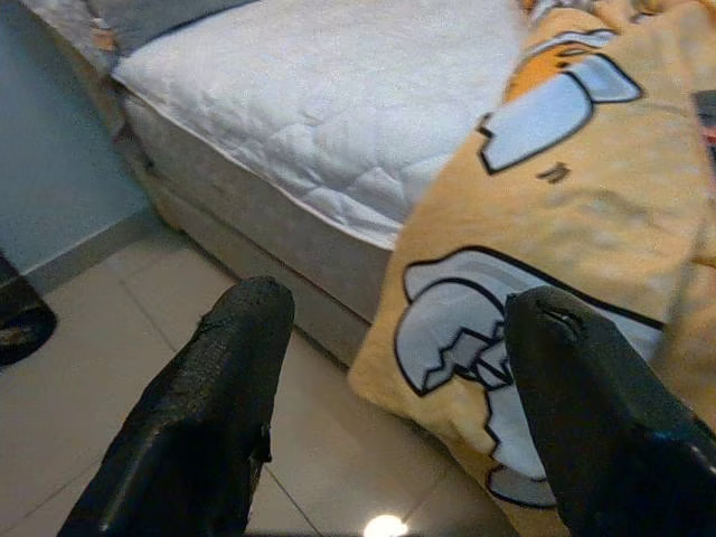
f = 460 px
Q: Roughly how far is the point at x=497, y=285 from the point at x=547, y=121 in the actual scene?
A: ~0.147m
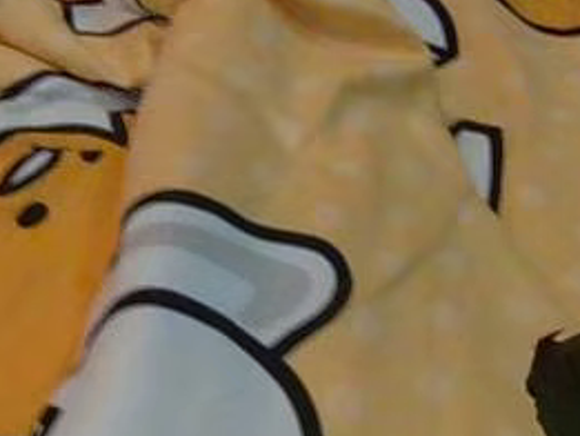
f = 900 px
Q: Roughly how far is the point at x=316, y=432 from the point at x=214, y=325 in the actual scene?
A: ~0.040m
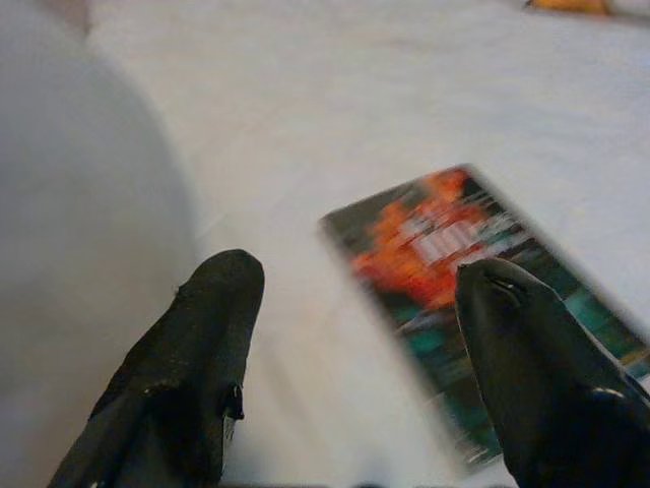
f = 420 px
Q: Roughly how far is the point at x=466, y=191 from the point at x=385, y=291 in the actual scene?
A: ~0.125m
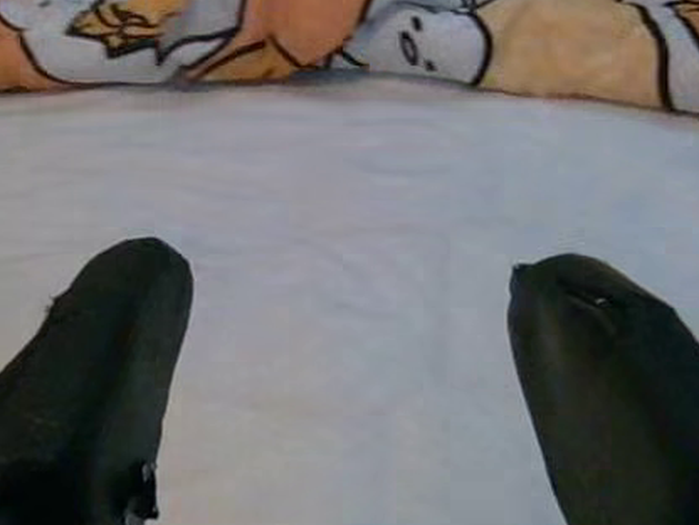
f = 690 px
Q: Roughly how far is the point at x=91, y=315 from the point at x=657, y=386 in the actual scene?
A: ~0.060m
